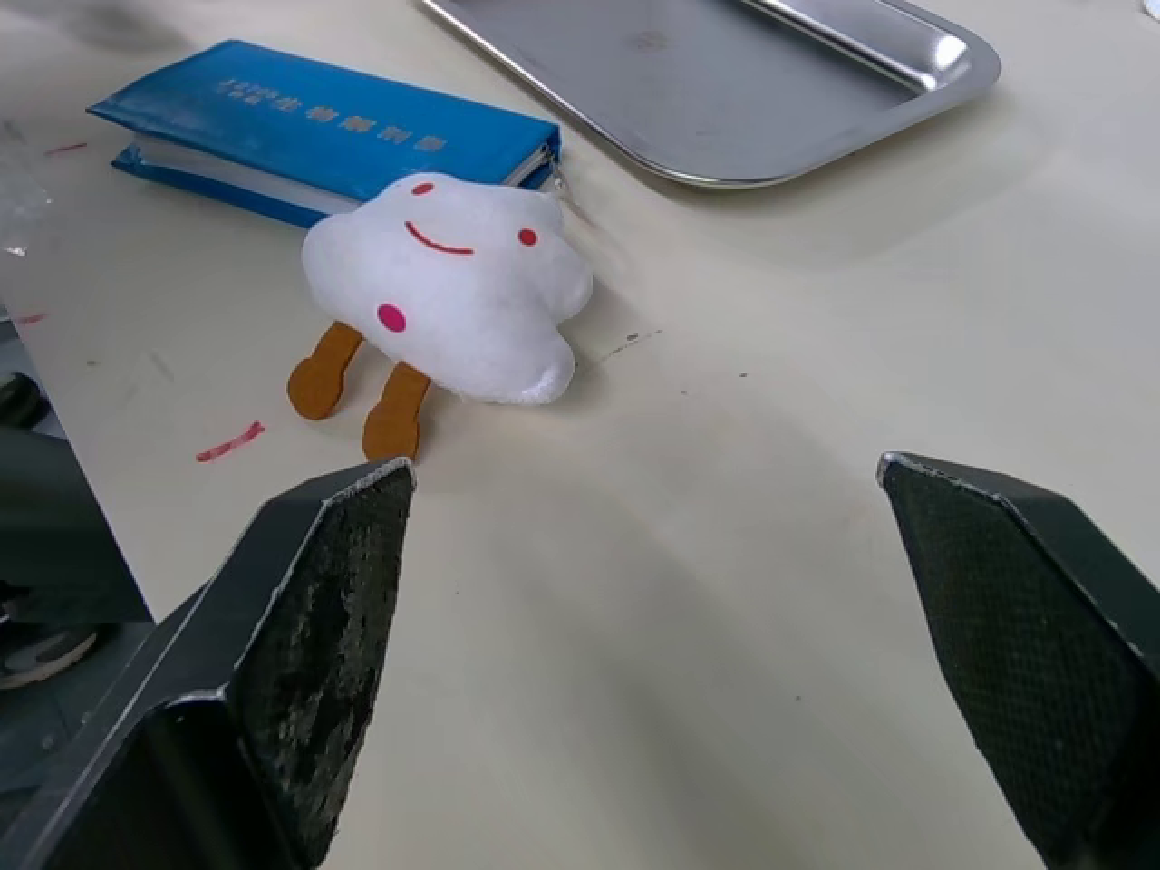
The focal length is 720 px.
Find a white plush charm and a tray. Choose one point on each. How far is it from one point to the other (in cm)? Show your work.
White plush charm: at (454, 272), depth ≈ 19.3 cm
Tray: at (820, 73), depth ≈ 35.7 cm
Gap across the image ≈ 20.9 cm
Depth gap = 35.7 - 19.3 = 16.4 cm
Distance = sqrt(gap across the image^2 + depth gap^2) = sqrt(20.9^2 + 16.4^2) = 26.6 cm
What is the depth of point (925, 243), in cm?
26.2
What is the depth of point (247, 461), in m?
0.20
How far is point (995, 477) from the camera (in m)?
0.08
